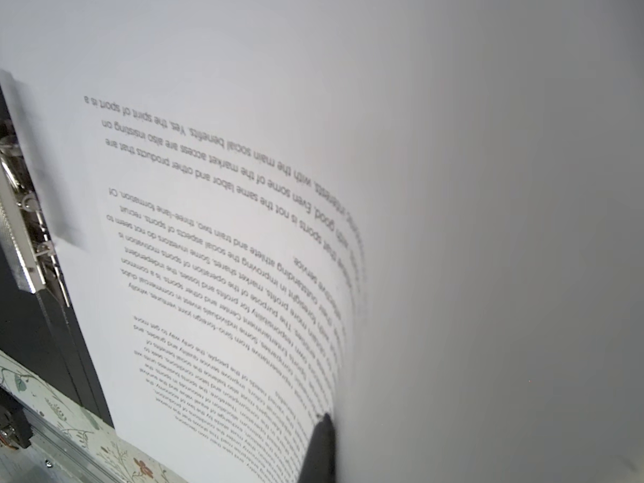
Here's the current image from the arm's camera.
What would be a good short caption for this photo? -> A curling sheet of printed text beside metal clip hardware.
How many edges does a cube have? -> A cube has twelve edges.
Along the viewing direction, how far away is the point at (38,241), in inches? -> 6.6 in
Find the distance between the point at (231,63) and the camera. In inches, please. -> 3.7 in
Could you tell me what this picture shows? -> A close-up of white paper with upside-down printed text curving out of view, with shiny metal hardware on a dark surface at the left and a strip of floral pattern at the lower left.
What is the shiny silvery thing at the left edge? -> It's a piece of metal hardware that looks like a clip or binder mechanism.
